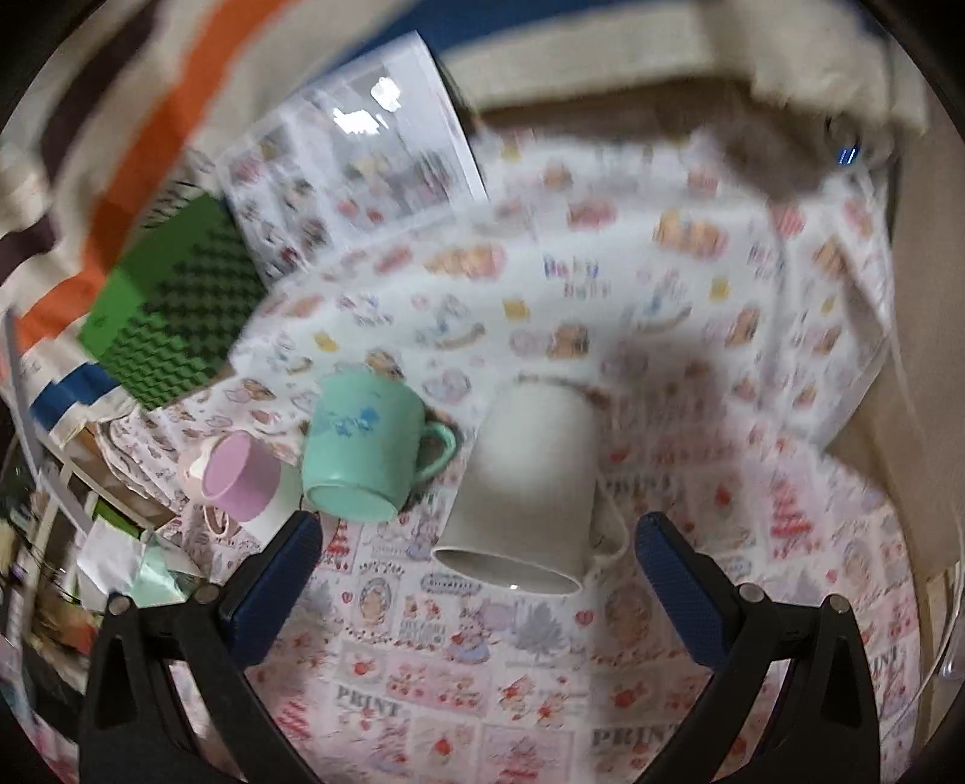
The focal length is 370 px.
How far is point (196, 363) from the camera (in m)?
0.236
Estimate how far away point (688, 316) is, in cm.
20.6
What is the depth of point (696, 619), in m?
0.064
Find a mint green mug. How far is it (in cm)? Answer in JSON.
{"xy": [360, 472], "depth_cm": 23.1}
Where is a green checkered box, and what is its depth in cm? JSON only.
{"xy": [169, 314], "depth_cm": 20.3}
